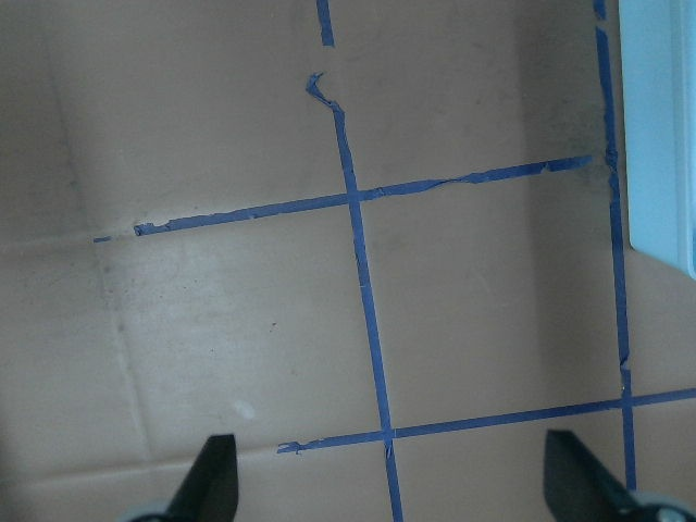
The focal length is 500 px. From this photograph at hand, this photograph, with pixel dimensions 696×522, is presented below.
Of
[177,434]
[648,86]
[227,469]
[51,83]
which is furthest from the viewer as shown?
[177,434]

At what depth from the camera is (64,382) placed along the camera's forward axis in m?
0.506

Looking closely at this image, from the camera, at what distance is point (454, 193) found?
1.530 feet

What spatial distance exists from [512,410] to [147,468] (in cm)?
38.0

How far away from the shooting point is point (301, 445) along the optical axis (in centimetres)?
51.3

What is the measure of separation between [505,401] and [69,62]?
1.708ft

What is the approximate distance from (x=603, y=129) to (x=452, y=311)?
0.215m

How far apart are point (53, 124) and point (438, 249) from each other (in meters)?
0.375

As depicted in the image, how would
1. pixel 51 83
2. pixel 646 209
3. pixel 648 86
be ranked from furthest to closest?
pixel 51 83 → pixel 646 209 → pixel 648 86

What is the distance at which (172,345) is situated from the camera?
0.497 m

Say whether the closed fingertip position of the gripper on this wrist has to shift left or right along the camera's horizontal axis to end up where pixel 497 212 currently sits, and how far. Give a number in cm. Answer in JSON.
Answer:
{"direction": "right", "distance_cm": 12.2}

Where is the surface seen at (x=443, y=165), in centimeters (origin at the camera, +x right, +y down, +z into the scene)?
(8.1, -8.4, 46.2)

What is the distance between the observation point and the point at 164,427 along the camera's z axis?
513 mm

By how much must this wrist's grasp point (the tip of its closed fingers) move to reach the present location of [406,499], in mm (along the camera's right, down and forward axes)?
(43, 192, 362)

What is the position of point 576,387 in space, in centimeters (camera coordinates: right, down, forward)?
(22.0, 12.9, 49.7)

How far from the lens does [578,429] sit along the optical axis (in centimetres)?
50.5

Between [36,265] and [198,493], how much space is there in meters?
0.463

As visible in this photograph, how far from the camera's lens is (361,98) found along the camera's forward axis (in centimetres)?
45.3

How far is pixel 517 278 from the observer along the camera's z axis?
47.9 cm

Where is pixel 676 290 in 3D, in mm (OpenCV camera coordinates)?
(308, 32, 479)

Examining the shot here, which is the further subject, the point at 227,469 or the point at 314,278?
the point at 314,278

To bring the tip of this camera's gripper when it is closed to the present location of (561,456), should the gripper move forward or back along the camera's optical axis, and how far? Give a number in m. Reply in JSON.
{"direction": "back", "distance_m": 0.027}

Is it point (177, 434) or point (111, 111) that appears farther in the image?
point (177, 434)

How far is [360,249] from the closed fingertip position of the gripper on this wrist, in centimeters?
32.5

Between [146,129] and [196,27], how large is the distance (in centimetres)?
10.2

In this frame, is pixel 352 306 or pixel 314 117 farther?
pixel 352 306

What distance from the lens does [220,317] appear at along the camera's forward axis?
1.610ft
